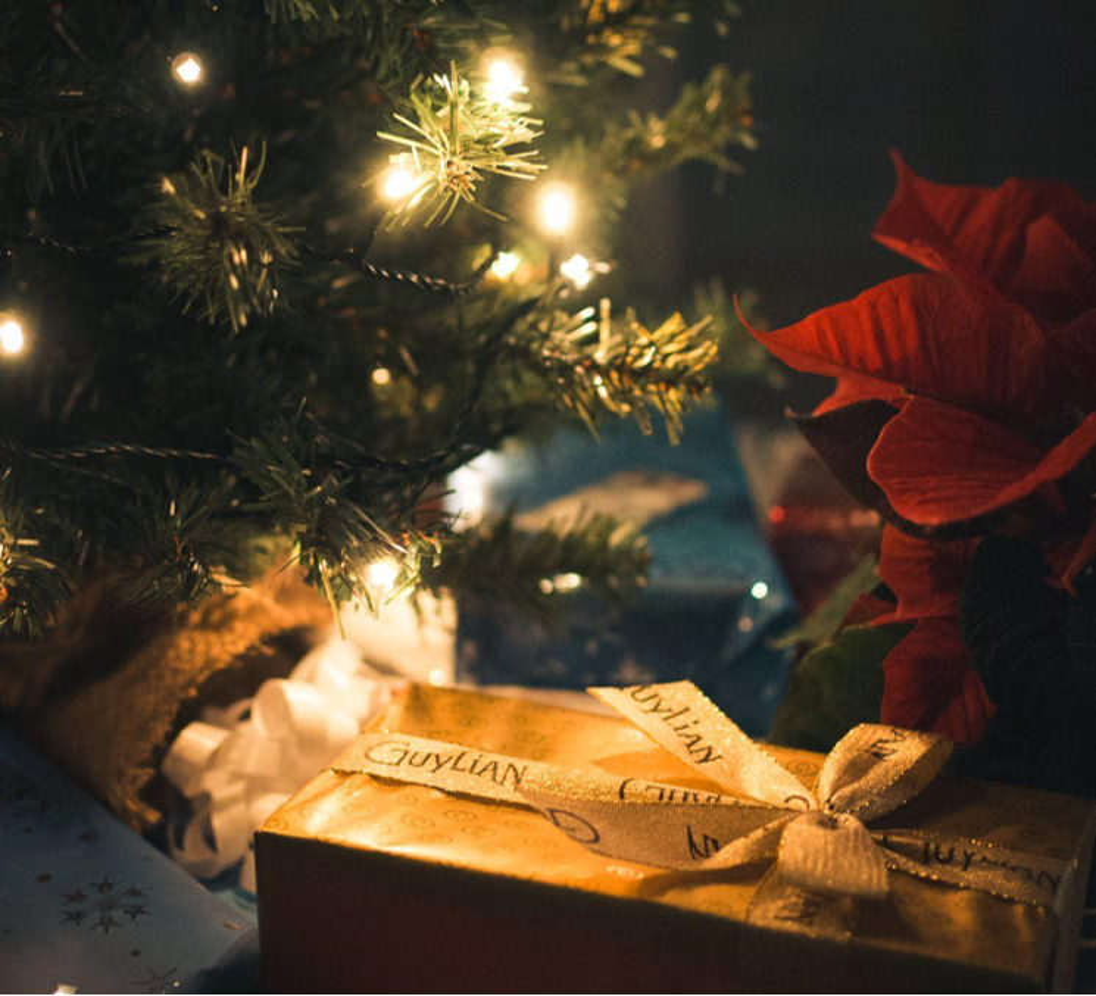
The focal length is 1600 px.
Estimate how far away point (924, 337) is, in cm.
42.2
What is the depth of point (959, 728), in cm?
44.6
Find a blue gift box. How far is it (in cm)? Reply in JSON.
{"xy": [684, 577], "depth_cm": 63.2}
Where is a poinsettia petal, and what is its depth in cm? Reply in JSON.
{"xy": [920, 344], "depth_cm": 42.3}
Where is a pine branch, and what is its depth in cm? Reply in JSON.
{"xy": [543, 562], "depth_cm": 56.5}
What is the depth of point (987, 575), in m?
0.424
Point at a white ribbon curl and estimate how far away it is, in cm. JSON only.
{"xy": [267, 755], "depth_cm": 52.4}
